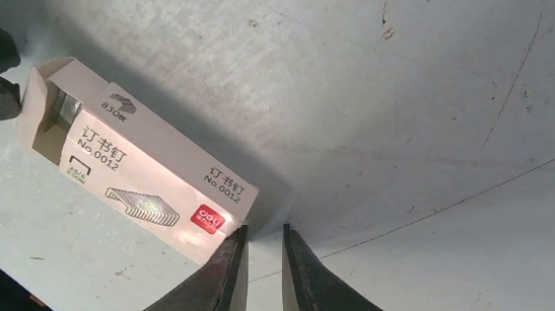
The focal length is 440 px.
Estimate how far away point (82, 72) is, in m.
0.122
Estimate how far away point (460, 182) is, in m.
0.124
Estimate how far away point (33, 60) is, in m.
0.131
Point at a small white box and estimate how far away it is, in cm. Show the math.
Pixel: (123, 153)
Endpoints: (27, 85), (235, 229)
Span in pixels = sqrt((235 - 27)^2 + (229 - 85)^2) = 253 px
Real span ≈ 6.9 cm
Depth = focal length * real span / span in pixels = 440 * 6.9 / 253 = 12.0 cm
